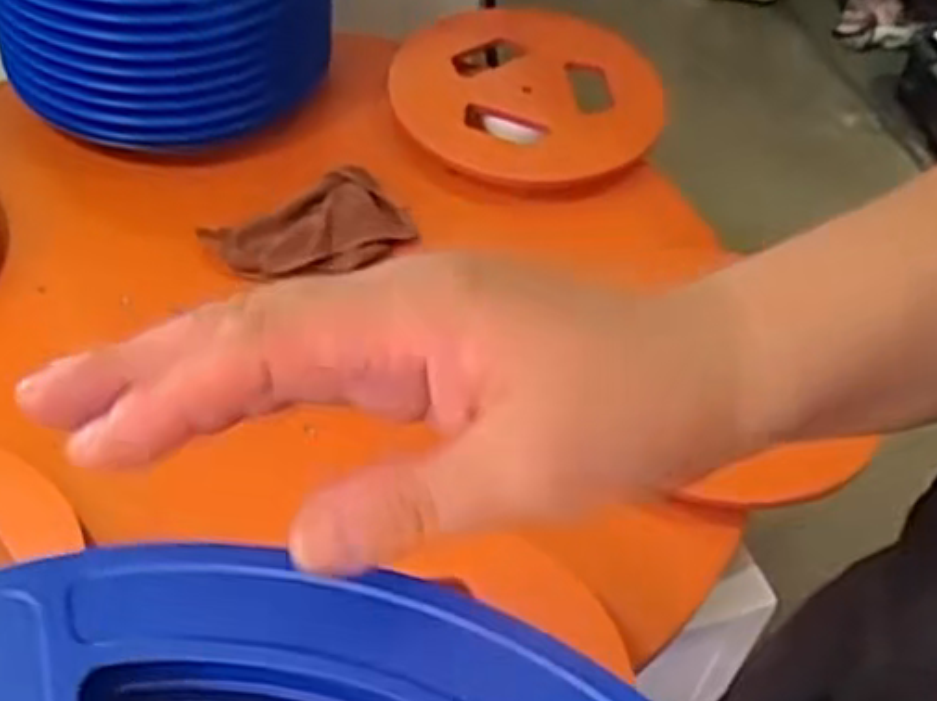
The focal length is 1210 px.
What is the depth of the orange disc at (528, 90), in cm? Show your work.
Opposite edges: (388, 101), (666, 101)
True size ~ 27.7 cm
Size in pixels = 666 - 388 = 278 px
Distance = focal length * true size / size in pixels = 1210 * 27.7 / 278 = 120.6 cm
